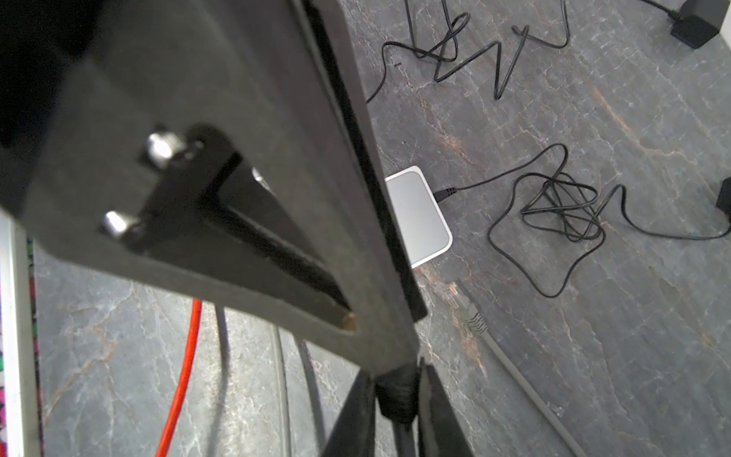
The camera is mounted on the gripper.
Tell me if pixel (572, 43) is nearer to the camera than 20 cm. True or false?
false
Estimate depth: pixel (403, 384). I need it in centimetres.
8.6 cm from the camera.
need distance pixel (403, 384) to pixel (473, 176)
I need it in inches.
It comes to 8.5 in.
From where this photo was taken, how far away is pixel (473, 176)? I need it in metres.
0.264 m.
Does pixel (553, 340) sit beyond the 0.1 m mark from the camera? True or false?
true
